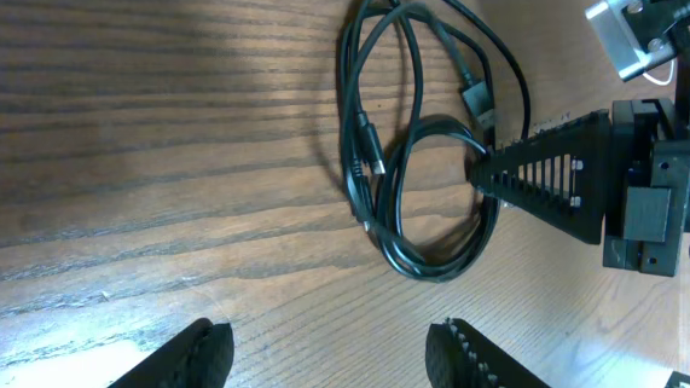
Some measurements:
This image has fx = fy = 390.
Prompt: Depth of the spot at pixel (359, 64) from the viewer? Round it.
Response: Approx. 7 in.

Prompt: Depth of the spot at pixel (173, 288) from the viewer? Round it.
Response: Approx. 6 in.

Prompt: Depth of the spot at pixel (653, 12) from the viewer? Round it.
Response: Approx. 7 in.

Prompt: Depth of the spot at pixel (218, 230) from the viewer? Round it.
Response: Approx. 6 in.

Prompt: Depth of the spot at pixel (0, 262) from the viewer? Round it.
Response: Approx. 4 in.

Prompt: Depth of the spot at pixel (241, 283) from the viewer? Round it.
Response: Approx. 6 in.

